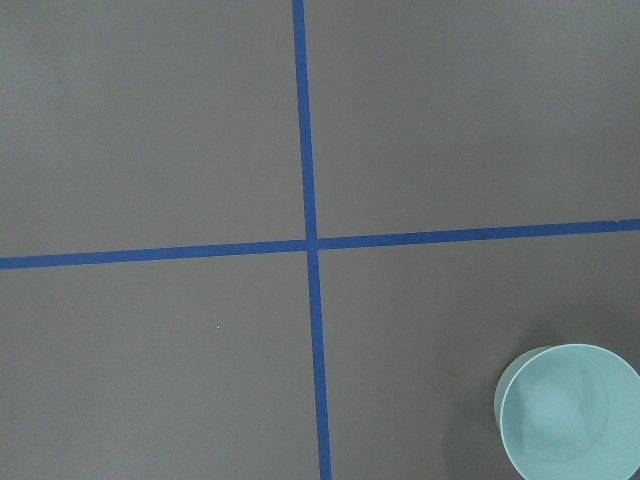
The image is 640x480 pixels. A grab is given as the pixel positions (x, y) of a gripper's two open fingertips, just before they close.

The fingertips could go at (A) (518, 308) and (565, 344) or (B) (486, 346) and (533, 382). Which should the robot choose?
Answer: B

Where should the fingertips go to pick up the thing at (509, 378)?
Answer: [[496, 351], [525, 375]]

